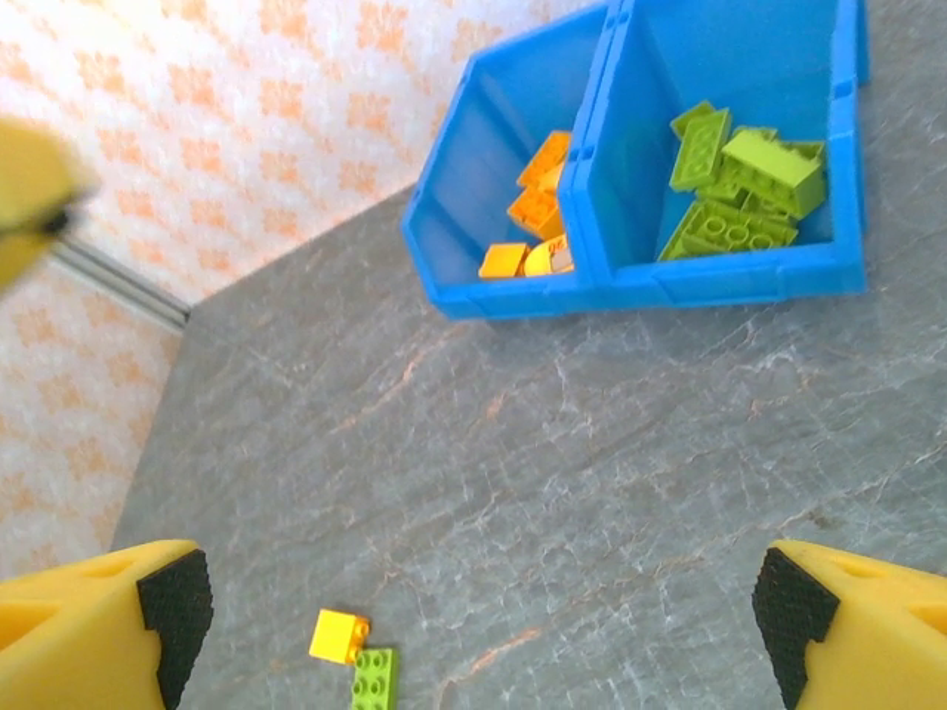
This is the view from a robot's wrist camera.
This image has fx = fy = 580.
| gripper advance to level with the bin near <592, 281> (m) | 0.304 |
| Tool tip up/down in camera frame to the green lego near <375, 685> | down |
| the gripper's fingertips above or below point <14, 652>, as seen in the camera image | above |
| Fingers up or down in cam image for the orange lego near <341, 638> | down |
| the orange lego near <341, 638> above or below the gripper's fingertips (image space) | below |
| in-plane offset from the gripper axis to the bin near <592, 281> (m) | 0.076 right, 0.057 down |
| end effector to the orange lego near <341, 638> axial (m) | 0.215 |
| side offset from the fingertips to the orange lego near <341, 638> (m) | 0.101 left |
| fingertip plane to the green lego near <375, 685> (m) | 0.181 |
